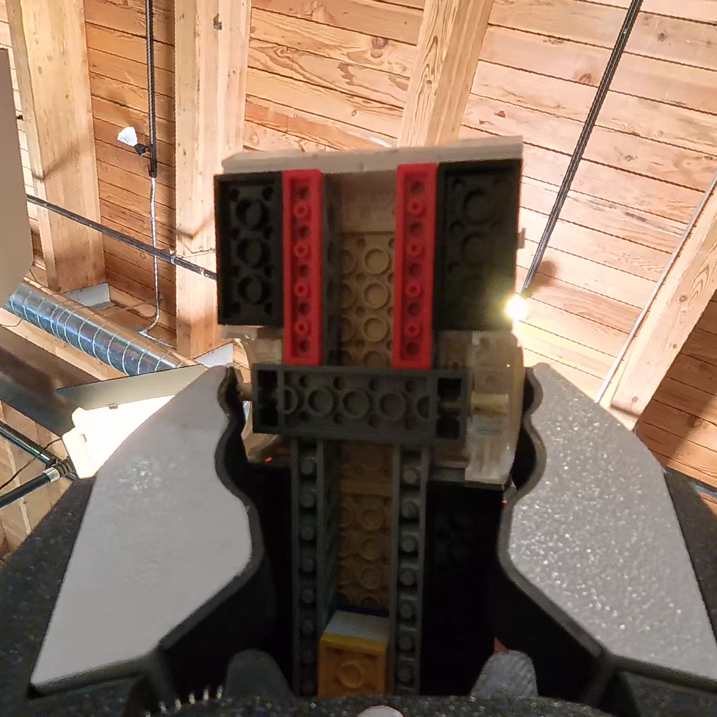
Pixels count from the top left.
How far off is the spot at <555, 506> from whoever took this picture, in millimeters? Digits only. 78
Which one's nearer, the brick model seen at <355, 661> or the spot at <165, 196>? brick model seen at <355, 661>
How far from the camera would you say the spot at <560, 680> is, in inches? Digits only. 2.5
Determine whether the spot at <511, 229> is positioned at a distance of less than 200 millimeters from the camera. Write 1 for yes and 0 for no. 1
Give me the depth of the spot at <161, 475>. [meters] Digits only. 0.088
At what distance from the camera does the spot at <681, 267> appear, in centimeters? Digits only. 189.1
